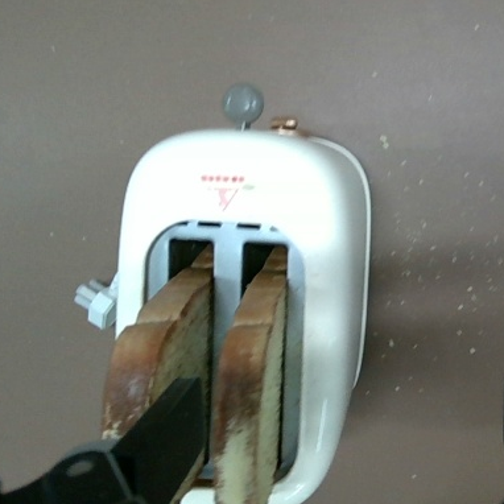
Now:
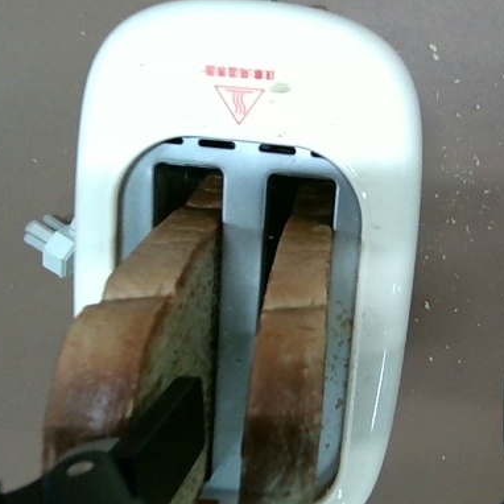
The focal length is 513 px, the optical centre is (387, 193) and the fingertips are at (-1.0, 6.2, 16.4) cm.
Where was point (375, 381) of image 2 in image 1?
[321, 385]
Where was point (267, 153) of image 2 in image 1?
[242, 229]
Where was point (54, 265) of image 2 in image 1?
[97, 319]
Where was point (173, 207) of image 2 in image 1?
[182, 268]
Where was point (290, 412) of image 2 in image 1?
[241, 381]
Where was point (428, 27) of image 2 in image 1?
[378, 123]
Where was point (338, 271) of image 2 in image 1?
[292, 306]
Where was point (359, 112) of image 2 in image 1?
[300, 200]
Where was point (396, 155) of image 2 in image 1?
[327, 227]
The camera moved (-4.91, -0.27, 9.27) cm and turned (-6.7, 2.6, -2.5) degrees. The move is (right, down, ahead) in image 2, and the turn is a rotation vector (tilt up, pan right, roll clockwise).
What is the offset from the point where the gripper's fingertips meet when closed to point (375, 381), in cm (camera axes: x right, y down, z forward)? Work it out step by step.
Same point in image 1: (321, 385)
Lens distortion: small
With the camera's turn undone = (321, 385) rotated by (6.7, -2.6, 2.5) degrees = (293, 317)
Parallax in x = 293 - 375 = -82 px
Pixels from centre = 293 - 387 = -94 px
Depth = (focal length · move right - pixels from centre · move ahead) / parallax = (513 · (-4.91) - (-94) · 9.27) / (-82) = (-2518.83 - (-871.38)) / (-82) = -1647.45 / (-82) = 20.1 cm
Right of the camera = (x - centre x) · depth / focal length = (375 - 387) · 20.1 / 513 = -0.5 cm
Down from the camera = (y - centre y) · depth / focal length = (381 - 193) · 20.1 / 513 = 7.4 cm
From the fingertips = (right, down, depth) - fingertips = (-0.5, 7.4, 20.1) - (-1.0, 6.2, 16.4) = (0.5, 1.2, 3.7) cm
Would closing now pinch that exact spot? no
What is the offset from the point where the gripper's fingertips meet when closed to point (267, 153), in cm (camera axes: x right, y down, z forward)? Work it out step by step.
Same point in image 1: (242, 229)
Lens distortion: small
With the camera's turn undone = (242, 229) rotated by (6.7, -2.6, 2.5) degrees = (216, 162)
Parallax in x = 216 - 267 = -51 px
Pixels from centre = 216 - 387 = -171 px
Depth = (focal length · move right - pixels from centre · move ahead) / parallax = (513 · (-4.91) - (-171) · 9.27) / (-51) = (-2518.83 - (-1585.17)) / (-51) = -933.66 / (-51) = 18.3 cm
Right of the camera = (x - centre x) · depth / focal length = (267 - 387) · 18.3 / 513 = -4.3 cm
Down from the camera = (y - centre y) · depth / focal length = (153 - 193) · 18.3 / 513 = -1.4 cm
From the fingertips = (right, down, depth) - fingertips = (-4.3, -1.4, 18.3) - (-1.0, 6.2, 16.4) = (-3.3, -7.6, 1.9) cm
Would closing now pinch that exact spot? no
